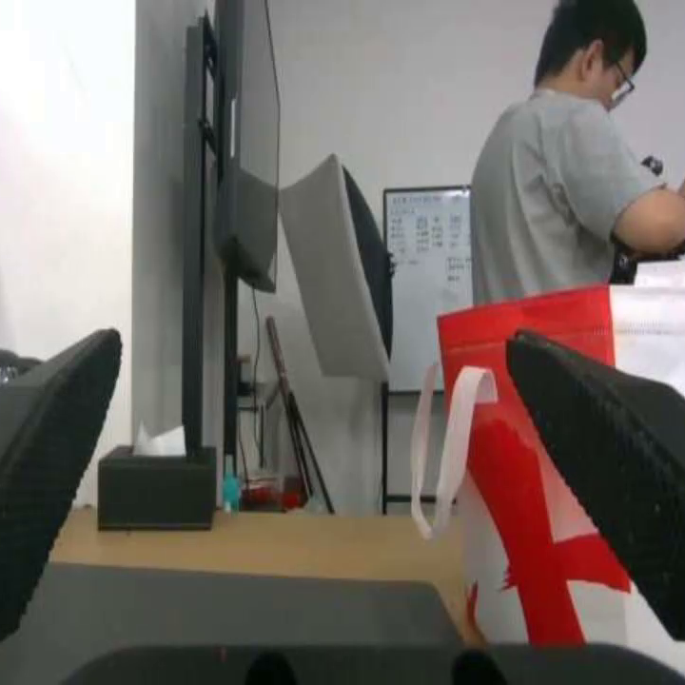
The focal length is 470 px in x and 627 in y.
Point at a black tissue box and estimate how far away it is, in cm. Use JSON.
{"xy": [147, 493], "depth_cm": 81.7}
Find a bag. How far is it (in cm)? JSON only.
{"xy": [547, 583], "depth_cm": 34.7}
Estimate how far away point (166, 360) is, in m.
1.121
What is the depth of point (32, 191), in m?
0.935
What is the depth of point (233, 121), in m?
0.849
